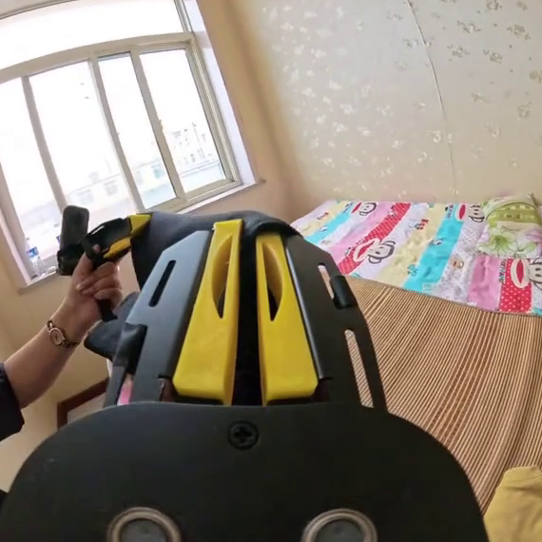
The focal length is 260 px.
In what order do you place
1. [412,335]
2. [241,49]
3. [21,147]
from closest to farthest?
[412,335], [21,147], [241,49]

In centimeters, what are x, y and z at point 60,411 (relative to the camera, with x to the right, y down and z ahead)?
(-146.5, 108.7, 141.4)

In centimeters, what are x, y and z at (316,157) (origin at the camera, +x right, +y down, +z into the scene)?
(33.0, -78.4, 173.9)

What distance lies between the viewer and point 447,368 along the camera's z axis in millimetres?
556

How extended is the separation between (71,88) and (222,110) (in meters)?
1.140

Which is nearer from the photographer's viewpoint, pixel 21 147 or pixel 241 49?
pixel 21 147

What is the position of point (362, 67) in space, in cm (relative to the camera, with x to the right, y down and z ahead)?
(54.0, -108.3, 114.0)

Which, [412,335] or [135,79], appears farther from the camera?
[135,79]

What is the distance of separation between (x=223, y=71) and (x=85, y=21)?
1.168m

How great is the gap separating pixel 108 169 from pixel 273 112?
127.8 cm

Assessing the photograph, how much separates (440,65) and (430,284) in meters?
1.018

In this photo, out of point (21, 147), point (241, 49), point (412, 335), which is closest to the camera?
point (412, 335)

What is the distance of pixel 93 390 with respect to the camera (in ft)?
5.120

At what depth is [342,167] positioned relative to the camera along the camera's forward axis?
163.6 centimetres

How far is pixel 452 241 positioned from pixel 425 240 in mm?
119

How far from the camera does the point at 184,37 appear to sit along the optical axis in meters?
1.479

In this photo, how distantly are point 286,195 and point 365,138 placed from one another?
867mm

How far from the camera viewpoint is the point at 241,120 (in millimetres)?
1775

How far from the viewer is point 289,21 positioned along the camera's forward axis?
1.216 m

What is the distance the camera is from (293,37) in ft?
4.206

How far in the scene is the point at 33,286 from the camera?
1.216m

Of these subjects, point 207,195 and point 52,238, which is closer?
point 52,238

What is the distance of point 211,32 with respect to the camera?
4.745 ft
